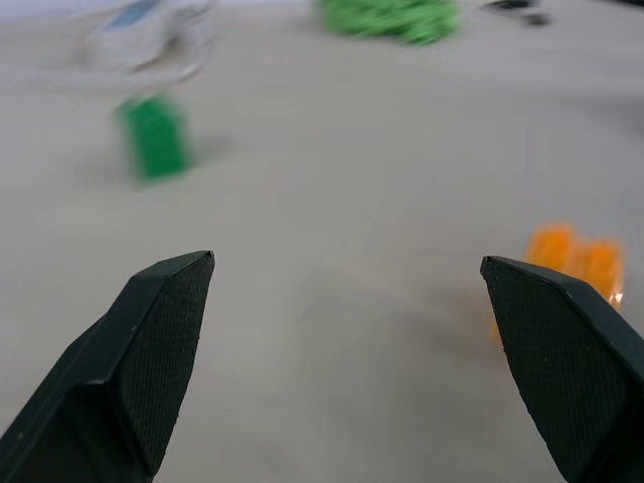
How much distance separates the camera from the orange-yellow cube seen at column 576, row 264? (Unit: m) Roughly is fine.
Depth: 0.16 meters.
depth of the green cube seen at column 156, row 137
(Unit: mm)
Its depth is about 249 millimeters.
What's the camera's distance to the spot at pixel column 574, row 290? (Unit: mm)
72 millimeters.
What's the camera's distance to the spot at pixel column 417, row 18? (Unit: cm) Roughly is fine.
Roughly 49 centimeters from the viewpoint.
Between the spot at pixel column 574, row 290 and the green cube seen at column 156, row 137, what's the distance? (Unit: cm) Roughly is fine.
Around 24 centimeters.
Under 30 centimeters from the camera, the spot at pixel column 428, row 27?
No.
